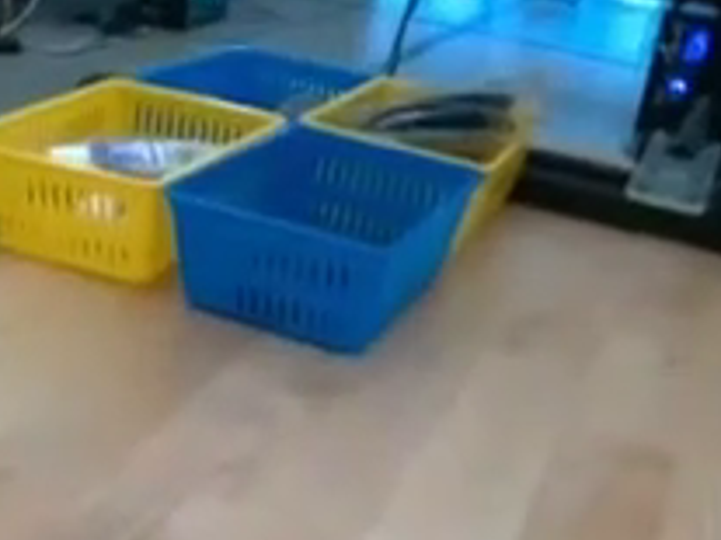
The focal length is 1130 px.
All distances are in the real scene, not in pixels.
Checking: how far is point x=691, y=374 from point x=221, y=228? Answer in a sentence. A straight line from point x=691, y=374 to point x=221, y=228 would be 23.4 centimetres long.
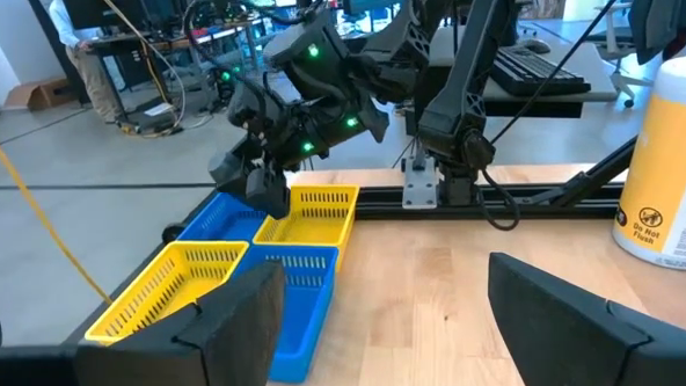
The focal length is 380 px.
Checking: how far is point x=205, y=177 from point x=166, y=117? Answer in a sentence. A straight line from point x=205, y=177 to point x=166, y=117 would be 173.0 centimetres long.
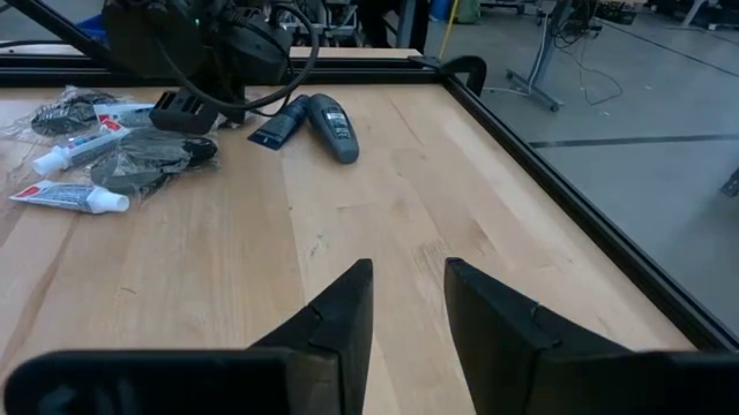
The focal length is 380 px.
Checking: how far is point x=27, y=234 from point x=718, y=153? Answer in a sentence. A straight line from point x=27, y=234 to point x=718, y=153 would be 339.5 centimetres long.
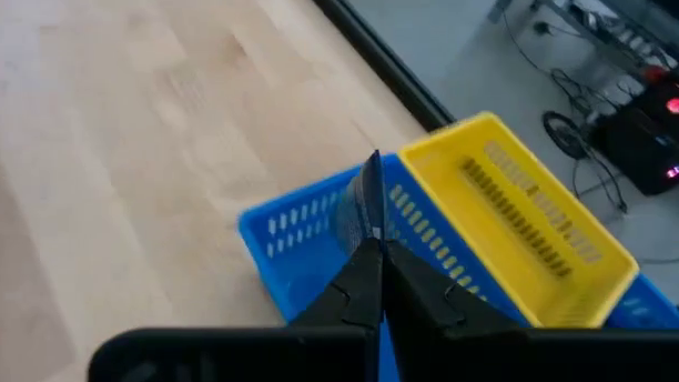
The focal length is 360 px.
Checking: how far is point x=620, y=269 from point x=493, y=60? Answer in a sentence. A straight line from point x=620, y=269 to point x=493, y=60 would be 217.5 centimetres long.
